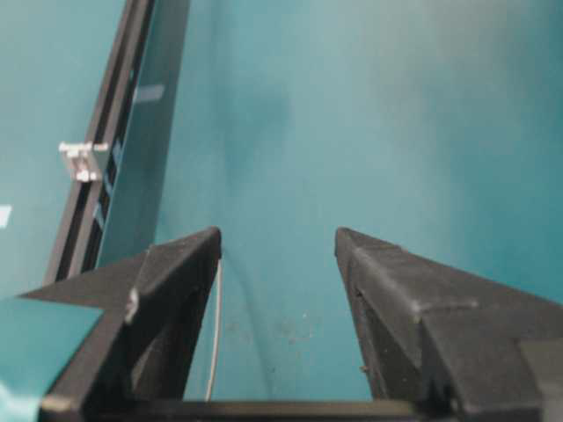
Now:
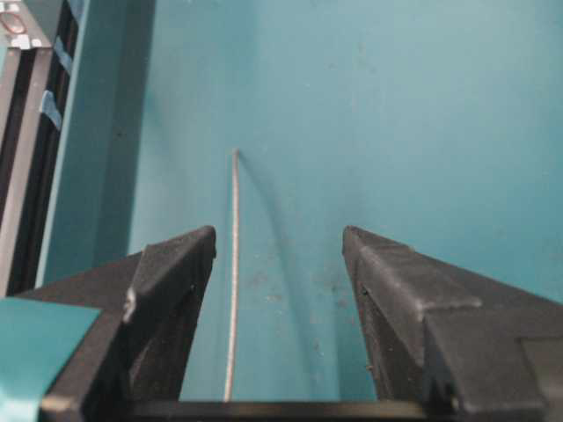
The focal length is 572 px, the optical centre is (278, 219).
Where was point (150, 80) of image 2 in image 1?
[162, 203]
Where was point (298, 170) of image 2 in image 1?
[262, 258]
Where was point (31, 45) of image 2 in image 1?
[89, 178]
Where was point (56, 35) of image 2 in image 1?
[105, 173]
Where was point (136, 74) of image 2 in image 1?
[153, 200]
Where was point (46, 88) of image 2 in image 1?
[97, 203]
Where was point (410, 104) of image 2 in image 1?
[337, 214]
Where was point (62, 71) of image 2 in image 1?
[106, 195]
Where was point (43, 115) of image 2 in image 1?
[94, 221]
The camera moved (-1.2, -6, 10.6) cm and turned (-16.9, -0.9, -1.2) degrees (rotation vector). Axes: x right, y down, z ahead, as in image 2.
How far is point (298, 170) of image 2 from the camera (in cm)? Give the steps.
In image 1: (262, 258)
Lens distortion: small
Without the rotation = (262, 258) rotated by (16.9, 0.9, 1.2) degrees = (272, 87)
Shift in y = 87 - 170 = -83 px
Pixels from centre = 87 - 219 = -132 px
Depth = (focal length × move down - pixels from centre × move ahead) / shift = (572 × (-6) - (-132) × 10.6) / (-83) = (-3432 - (-1399.2)) / (-83) = -2032.8 / (-83) = 24.5 cm
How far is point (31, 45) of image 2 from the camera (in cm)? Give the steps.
In image 1: (89, 178)
Lens distortion: small
Without the rotation = (89, 178) rotated by (16.9, 0.9, 1.2) degrees = (89, -4)
Shift in x = 89 - 31 = 58 px
Pixels from centre = 89 - 278 = -189 px
Depth = (focal length × move right - pixels from centre × move ahead) / shift = (572 × (-1.2) - (-189) × 10.6) / 58 = (-686.4 - (-2003.4)) / 58 = 1317 / 58 = 22.7 cm
